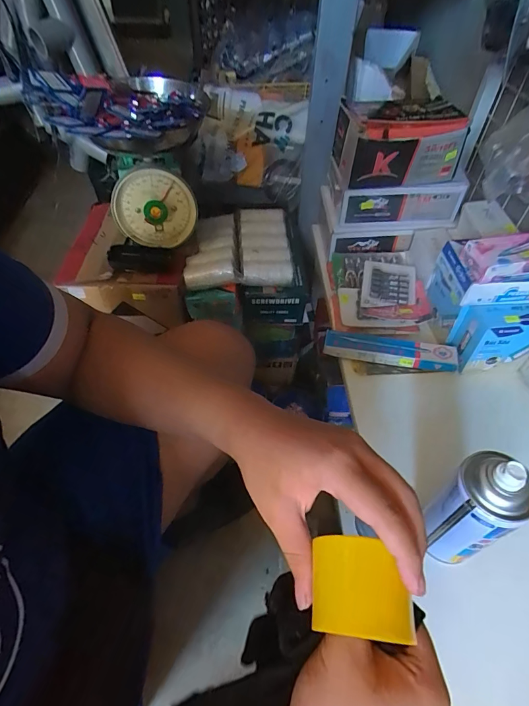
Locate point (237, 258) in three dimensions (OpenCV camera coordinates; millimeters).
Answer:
(-52, -178, 706)

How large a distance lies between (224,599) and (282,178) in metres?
0.901

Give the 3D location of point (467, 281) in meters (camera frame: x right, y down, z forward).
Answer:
(0.291, -0.103, 0.535)

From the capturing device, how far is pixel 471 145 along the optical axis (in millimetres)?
771

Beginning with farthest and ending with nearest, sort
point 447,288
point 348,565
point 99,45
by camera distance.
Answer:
point 99,45, point 447,288, point 348,565

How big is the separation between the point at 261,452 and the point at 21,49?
2.684ft

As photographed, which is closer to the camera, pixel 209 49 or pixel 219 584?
pixel 219 584

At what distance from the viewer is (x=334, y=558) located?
0.230m

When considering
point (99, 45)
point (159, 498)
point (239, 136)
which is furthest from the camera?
point (239, 136)

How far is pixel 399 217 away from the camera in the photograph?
2.381 feet

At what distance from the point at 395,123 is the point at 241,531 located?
0.835 meters

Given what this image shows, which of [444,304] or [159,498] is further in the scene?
[444,304]

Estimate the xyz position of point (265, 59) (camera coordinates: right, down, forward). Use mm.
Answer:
(3, -852, 1082)

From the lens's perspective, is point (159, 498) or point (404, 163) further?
point (404, 163)

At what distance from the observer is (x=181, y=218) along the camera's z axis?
0.683 metres

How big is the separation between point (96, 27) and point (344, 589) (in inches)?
35.32

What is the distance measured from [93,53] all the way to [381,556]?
0.884 meters

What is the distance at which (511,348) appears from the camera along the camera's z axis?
1.831 feet

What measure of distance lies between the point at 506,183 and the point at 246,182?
0.521 metres

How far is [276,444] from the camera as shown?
26.9 centimetres

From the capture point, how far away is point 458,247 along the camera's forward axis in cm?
56.7

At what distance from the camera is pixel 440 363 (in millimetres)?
587

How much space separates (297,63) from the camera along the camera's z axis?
3.715 feet
